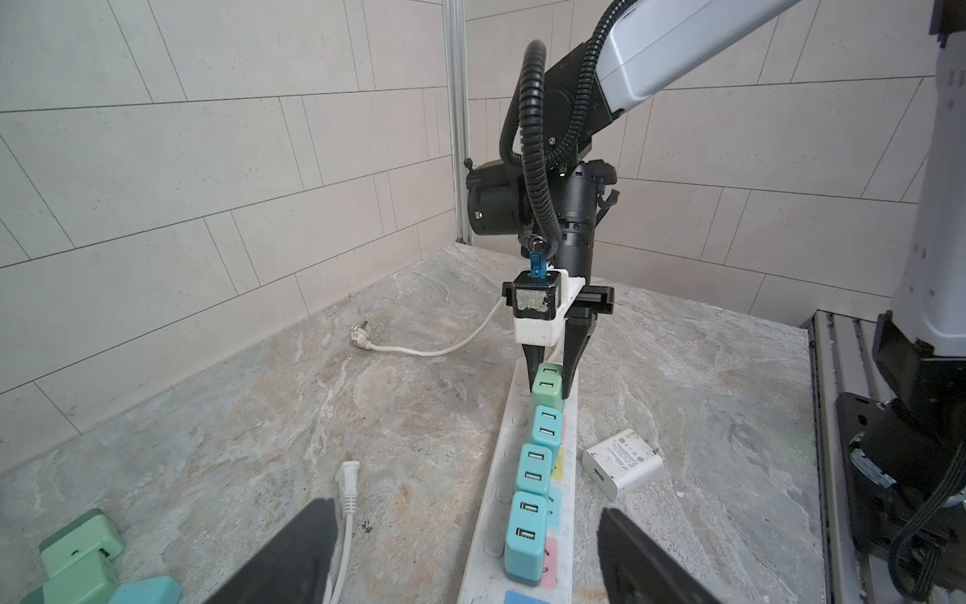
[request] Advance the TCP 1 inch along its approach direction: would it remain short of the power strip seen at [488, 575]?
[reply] Yes.
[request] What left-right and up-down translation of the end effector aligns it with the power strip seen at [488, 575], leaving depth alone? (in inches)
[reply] 0.6 to the right; 7.6 down
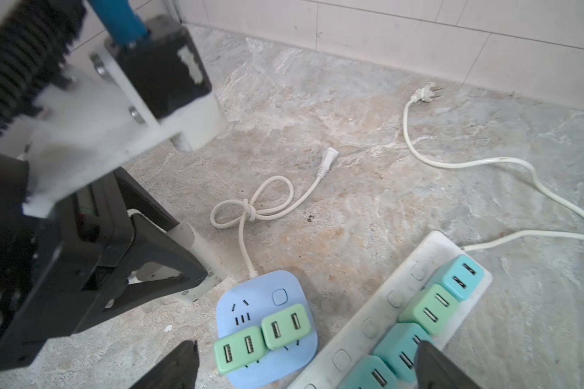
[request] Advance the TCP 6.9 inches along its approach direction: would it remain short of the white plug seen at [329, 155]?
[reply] Yes.
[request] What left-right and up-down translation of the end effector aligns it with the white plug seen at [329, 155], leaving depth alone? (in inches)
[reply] 1.5 to the right; 0.3 up
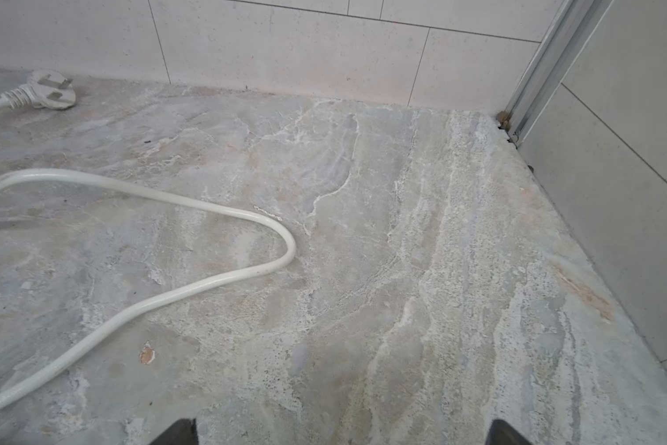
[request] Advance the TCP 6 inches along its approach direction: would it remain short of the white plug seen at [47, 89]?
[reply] Yes.
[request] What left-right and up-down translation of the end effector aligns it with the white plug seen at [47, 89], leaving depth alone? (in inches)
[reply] 11.8 to the left; 4.0 up
